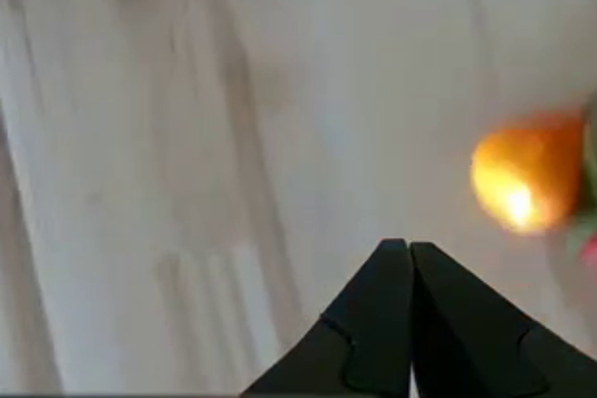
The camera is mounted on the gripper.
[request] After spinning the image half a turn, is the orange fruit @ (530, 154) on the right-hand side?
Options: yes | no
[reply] no
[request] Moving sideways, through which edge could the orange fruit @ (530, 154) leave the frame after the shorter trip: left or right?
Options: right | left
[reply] right
